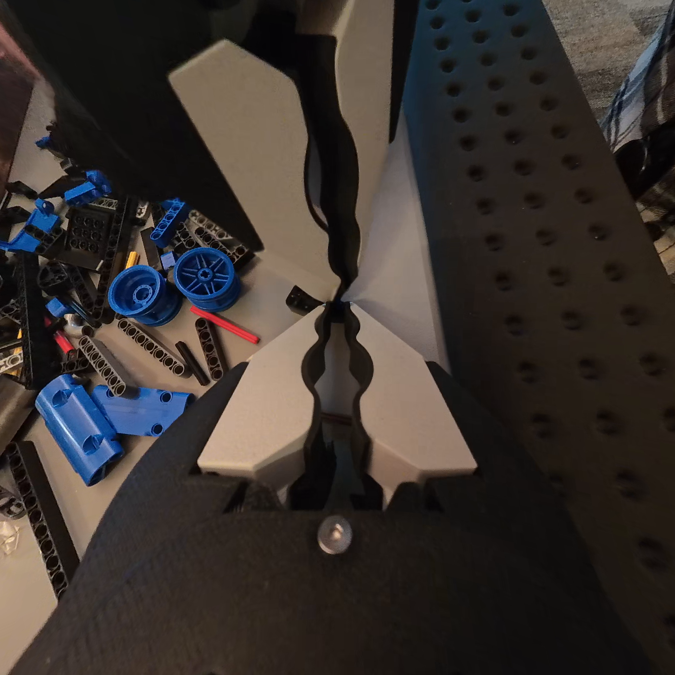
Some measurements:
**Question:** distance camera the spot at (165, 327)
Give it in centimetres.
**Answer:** Around 17.1 centimetres

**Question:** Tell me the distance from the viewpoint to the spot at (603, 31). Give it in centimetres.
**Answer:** Around 117.8 centimetres

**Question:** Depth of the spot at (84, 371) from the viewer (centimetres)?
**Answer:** Around 16.2 centimetres

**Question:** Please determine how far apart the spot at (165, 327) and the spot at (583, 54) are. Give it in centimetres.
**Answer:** Around 186.4 centimetres

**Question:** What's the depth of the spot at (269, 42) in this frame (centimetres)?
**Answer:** Around 7.3 centimetres

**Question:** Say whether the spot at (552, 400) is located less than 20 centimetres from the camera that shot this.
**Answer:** Yes

